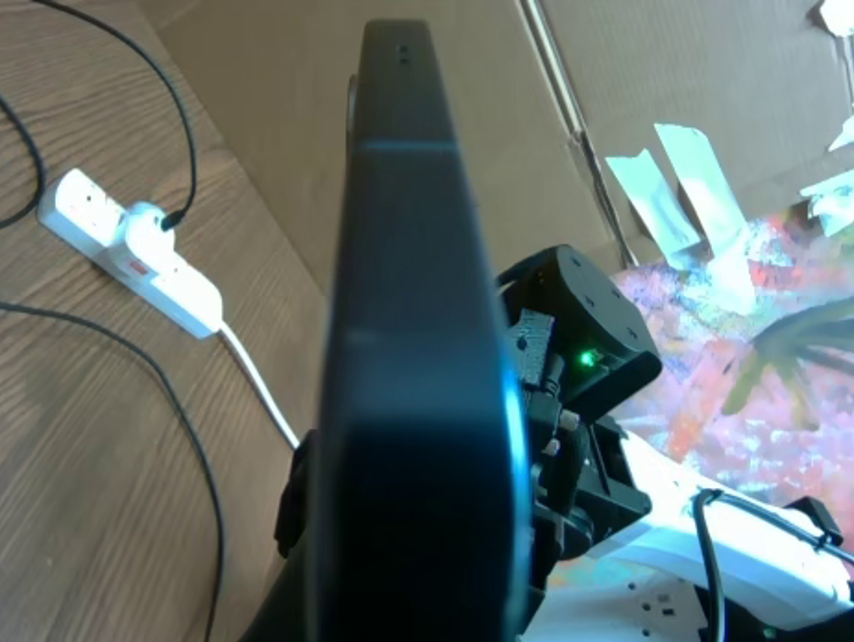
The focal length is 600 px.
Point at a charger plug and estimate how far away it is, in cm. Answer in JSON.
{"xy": [119, 237], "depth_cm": 52.2}
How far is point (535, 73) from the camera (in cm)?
75.5
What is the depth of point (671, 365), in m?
0.960
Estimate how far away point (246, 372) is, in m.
0.685
